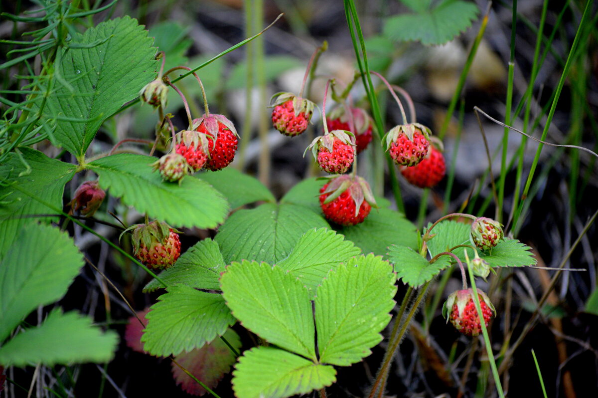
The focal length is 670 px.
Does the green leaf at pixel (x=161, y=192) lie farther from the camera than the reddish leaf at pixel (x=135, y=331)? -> Nope
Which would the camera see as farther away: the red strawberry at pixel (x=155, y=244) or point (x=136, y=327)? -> Point (x=136, y=327)
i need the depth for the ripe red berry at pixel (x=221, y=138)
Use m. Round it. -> Approx. 0.17 m
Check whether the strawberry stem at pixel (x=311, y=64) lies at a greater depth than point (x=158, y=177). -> Yep
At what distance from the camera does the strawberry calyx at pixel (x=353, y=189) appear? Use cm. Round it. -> Approx. 19 cm
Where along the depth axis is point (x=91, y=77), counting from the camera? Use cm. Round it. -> Approx. 18 cm
